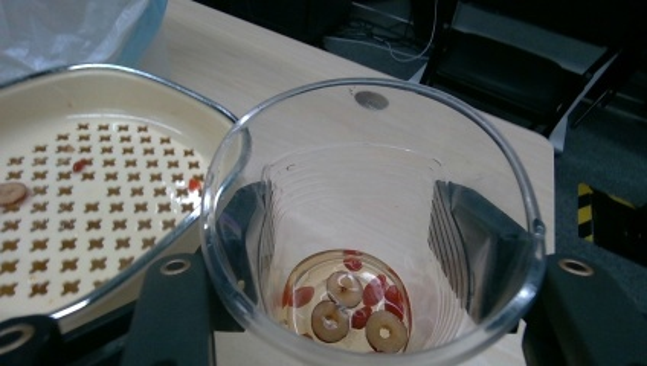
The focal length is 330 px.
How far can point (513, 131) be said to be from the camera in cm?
46.5

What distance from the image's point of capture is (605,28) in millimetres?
893

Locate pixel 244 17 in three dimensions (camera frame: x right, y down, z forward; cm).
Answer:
(-42.9, -91.0, 181.8)

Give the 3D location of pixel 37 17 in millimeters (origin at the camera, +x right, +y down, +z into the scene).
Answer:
(-208, -121, 241)

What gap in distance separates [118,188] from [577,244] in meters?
1.488

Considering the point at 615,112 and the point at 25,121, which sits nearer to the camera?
the point at 25,121

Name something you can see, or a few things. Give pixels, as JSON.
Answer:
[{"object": "cup", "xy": [366, 183]}]

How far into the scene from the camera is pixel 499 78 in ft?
3.478

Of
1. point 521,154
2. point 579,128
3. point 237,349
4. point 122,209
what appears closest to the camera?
point 122,209

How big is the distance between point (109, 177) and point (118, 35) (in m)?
0.170

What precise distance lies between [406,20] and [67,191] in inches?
93.27

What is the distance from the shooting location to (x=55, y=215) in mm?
156

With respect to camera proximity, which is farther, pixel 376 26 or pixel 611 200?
pixel 376 26

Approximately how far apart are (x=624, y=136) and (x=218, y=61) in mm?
2260

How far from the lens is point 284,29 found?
1799 millimetres

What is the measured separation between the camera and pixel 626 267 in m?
1.170

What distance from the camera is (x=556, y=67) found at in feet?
3.899

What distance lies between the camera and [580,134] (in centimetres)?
175.4
